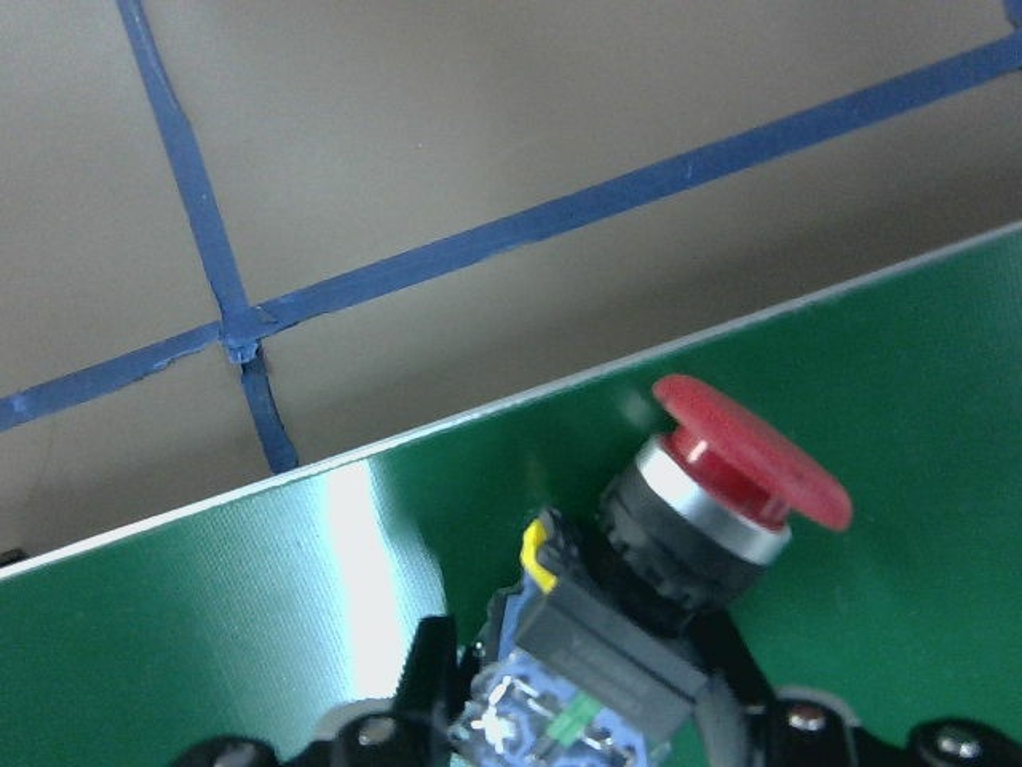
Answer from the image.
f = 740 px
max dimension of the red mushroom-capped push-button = 0.04 meters
